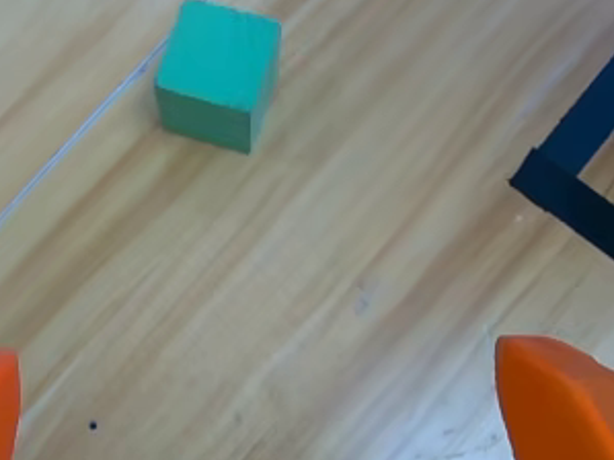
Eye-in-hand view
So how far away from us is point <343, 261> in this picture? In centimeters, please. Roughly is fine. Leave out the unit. 34
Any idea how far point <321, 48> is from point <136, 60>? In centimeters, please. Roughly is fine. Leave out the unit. 8
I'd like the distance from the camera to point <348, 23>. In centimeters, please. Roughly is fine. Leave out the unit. 37
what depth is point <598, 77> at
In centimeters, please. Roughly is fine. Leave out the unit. 37
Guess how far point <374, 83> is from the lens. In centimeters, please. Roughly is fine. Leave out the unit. 37
